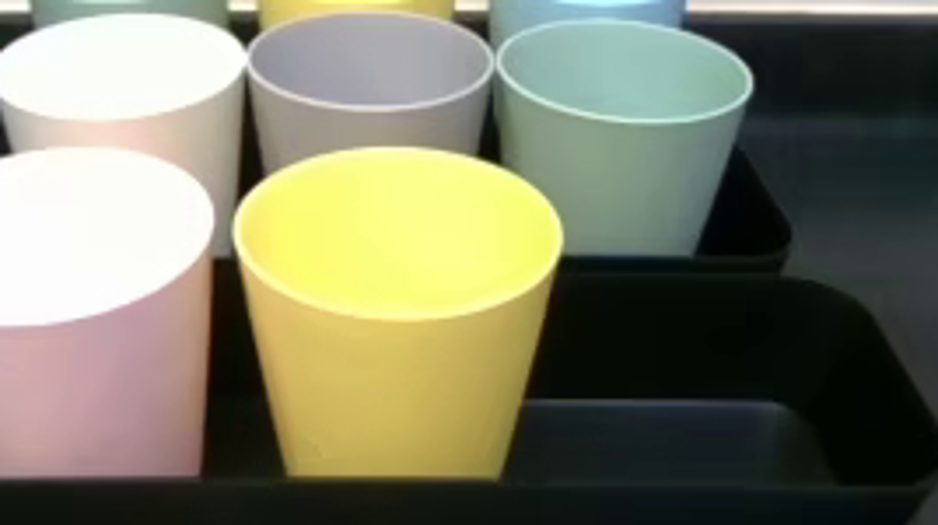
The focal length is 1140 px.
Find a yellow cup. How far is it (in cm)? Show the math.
Pixel: (397, 239)
Edge pixels: (394, 472), (400, 147)
Size in the image = √((400 − 394)² + (472 − 147)²) = 325 px
Actual size ≈ 8.1 cm
Depth = focal length × actual size ÷ size in the image = 1140 × 8.1 ÷ 325 = 28.4 cm
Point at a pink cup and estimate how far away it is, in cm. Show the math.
Pixel: (40, 257)
Edge pixels: (43, 152), (49, 474)
Size in the image = √((49 − 43)² + (474 − 152)²) = 322 px
Actual size ≈ 7.8 cm
Depth = focal length × actual size ÷ size in the image = 1140 × 7.8 ÷ 322 = 27.6 cm
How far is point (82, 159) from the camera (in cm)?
27.6
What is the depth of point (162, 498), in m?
0.253
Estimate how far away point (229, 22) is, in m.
0.455
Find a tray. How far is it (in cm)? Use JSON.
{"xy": [733, 446], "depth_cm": 32.1}
